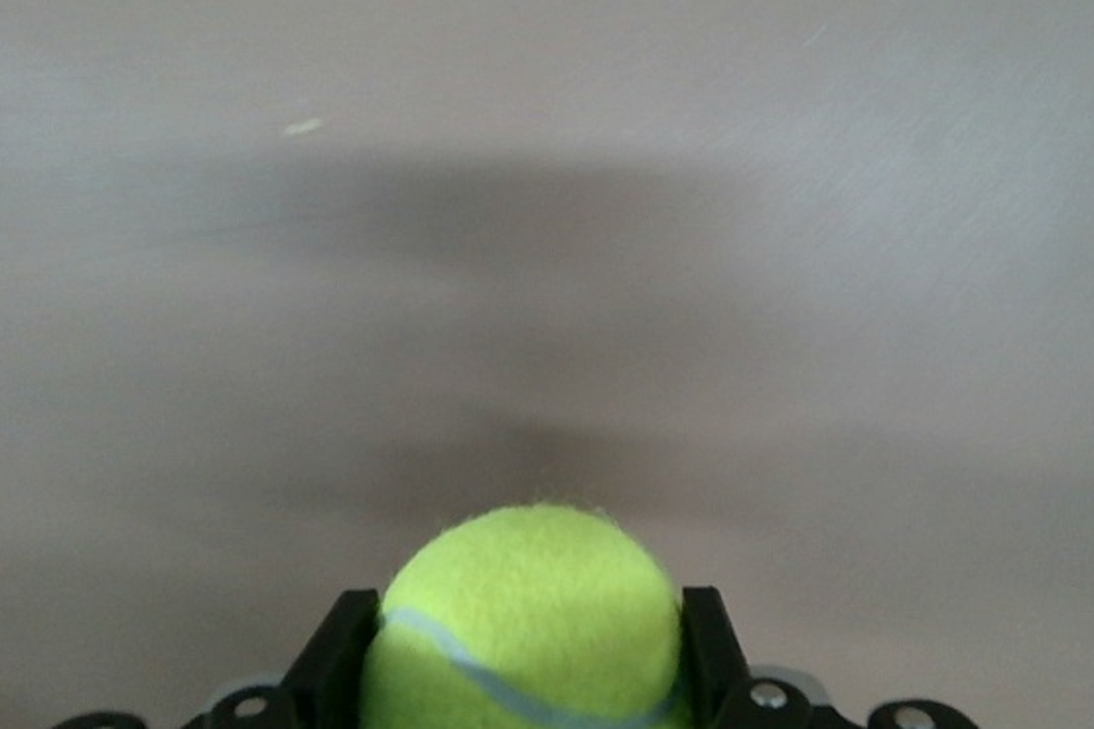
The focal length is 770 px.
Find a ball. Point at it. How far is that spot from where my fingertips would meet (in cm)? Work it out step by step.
Where the fingertips would meet: pixel (530, 619), depth ≈ 16.4 cm
Ball: pixel (527, 655), depth ≈ 12.6 cm
Forward = object depth - fingertip depth = 12.6 - 16.4 = -3.8 cm
Right of the fingertips ≈ 0.2 cm
Down from the fingertips ≈ -0.8 cm
Straight-line distance = sqrt(forward^2 + right^2 + down^2) = sqrt((-3.8)^2 + 0.2^2 + (-0.8)^2) = 3.9 cm
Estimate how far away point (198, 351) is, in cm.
27.6
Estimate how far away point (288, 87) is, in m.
0.255
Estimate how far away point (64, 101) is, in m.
0.266
